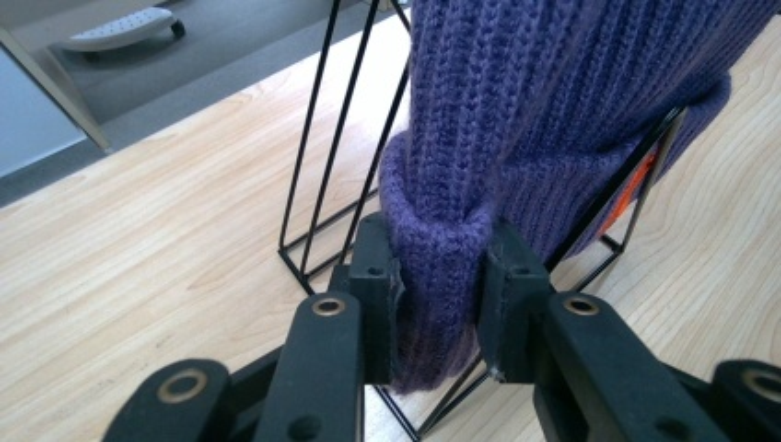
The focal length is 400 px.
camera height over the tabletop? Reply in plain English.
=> The camera is at 10.0 inches.
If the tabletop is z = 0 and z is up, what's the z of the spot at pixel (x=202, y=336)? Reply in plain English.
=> Its height is 0.0 inches.
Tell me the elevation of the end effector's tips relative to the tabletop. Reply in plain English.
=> The tips are 6.1 inches up.
